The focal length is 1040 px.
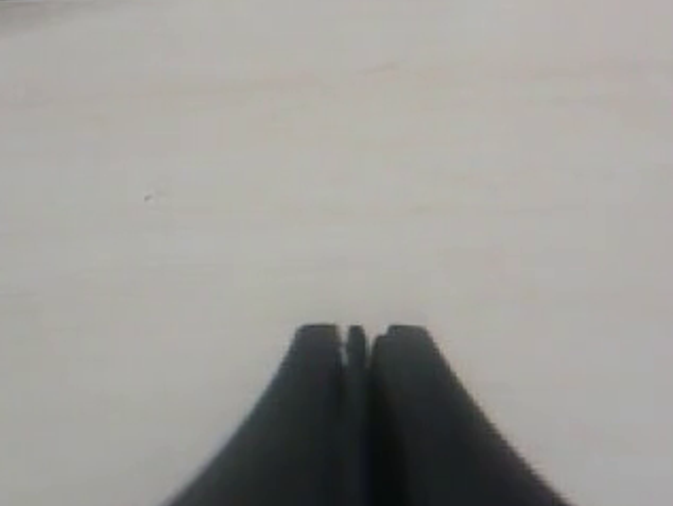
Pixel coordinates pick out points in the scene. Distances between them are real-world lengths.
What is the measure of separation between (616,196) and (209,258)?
0.598 ft

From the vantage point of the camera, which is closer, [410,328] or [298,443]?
[298,443]

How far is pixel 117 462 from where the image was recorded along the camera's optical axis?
366 mm

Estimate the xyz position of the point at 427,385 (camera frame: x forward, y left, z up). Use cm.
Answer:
(10.4, -0.9, -1.3)

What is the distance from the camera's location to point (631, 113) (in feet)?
1.707

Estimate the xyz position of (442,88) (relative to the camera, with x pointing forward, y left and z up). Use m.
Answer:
(0.557, -0.057, 0.089)

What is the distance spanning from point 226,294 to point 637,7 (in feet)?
1.098

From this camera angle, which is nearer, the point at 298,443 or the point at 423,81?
the point at 298,443

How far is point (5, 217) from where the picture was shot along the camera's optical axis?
488mm

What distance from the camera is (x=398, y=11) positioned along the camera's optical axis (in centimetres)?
63.7

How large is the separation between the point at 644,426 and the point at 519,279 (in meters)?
0.088

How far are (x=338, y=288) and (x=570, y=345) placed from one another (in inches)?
3.78

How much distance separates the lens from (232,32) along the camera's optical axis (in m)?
0.628

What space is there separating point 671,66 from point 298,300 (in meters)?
0.266

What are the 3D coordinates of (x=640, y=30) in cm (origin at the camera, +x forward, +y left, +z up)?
(59.2, -17.6, 12.8)

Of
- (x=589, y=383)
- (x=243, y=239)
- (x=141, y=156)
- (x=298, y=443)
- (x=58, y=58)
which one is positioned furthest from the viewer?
(x=58, y=58)

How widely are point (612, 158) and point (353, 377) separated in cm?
40.6

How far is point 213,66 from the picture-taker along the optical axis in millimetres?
593

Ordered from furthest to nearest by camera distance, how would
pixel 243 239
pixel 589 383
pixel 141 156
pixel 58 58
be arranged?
pixel 58 58
pixel 141 156
pixel 243 239
pixel 589 383

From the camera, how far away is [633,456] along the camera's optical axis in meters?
0.346

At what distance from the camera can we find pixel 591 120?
51.8 centimetres

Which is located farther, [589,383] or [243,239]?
[243,239]

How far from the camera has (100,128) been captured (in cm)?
54.5
